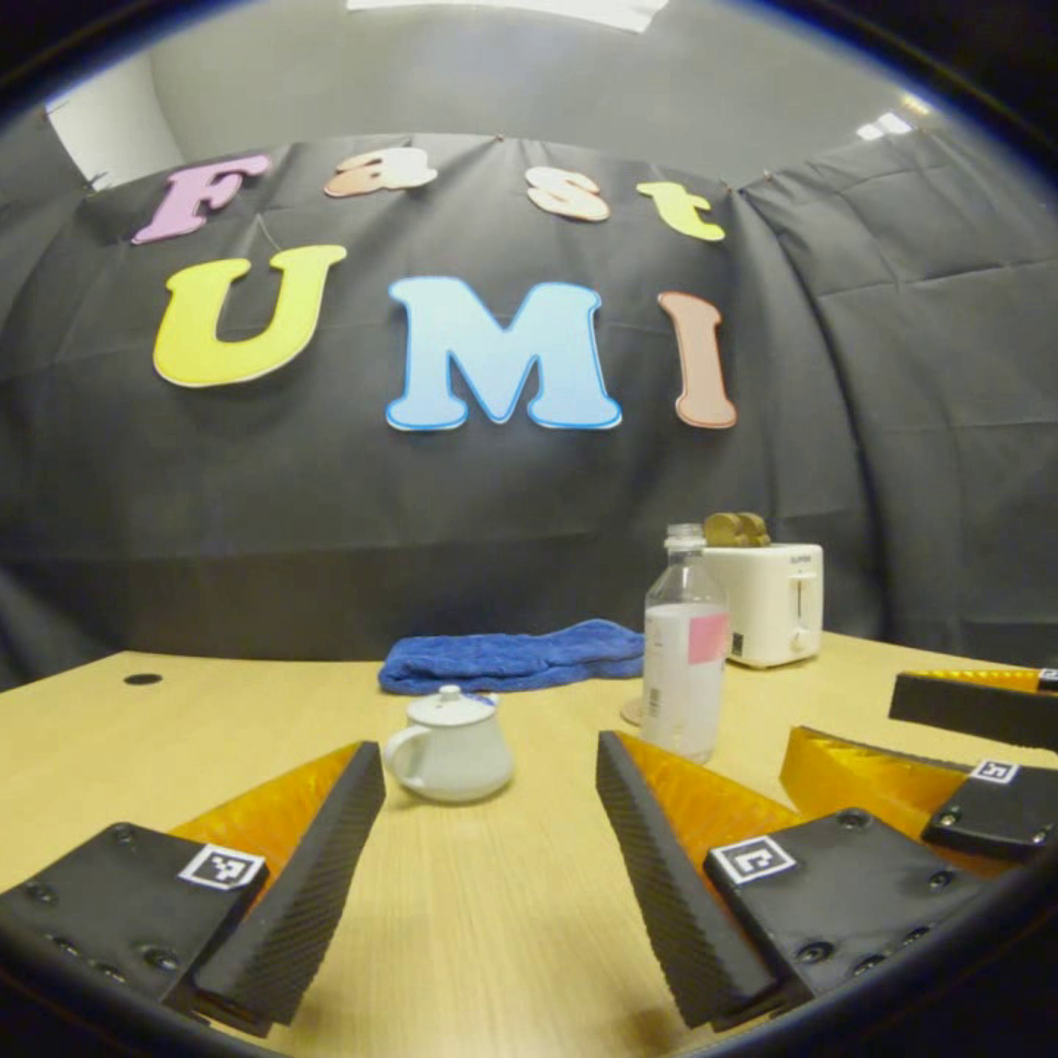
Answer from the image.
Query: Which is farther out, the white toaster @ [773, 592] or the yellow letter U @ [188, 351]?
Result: The yellow letter U
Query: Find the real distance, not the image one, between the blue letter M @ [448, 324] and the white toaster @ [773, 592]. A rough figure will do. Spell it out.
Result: Sixty-five centimetres
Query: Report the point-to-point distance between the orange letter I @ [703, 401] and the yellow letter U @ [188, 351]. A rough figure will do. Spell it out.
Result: Eighty-nine centimetres
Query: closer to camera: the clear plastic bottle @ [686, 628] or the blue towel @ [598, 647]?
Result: The clear plastic bottle
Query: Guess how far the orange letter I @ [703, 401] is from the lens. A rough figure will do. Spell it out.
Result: Seventy-one centimetres
